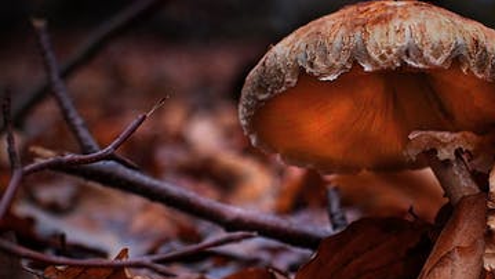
Operator: between the mushroom cap at column 379, row 84 and the spot at column 338, row 37 which is further from camera
1) the mushroom cap at column 379, row 84
2) the spot at column 338, row 37
Robot: 1
Operator: Give me the range from the camera to the twig at column 199, row 203.
1) 17.0 inches
2) 34.8 inches
3) 71.1 inches
Robot: 1
Operator: How far from the camera would you say the mushroom stem is?
1) 15.0 inches
2) 9.2 inches
Robot: 1
Operator: distance camera the spot at column 349, row 148
1) 17.0 inches
2) 31.2 inches
Robot: 1
Operator: Could you estimate how far the spot at column 407, row 111 is from the camera?
1) 35.1 inches
2) 16.1 inches
Robot: 2
Operator: Report the depth value at the spot at column 356, row 149.
1) 34.8 inches
2) 17.0 inches
3) 8.3 inches
Robot: 2
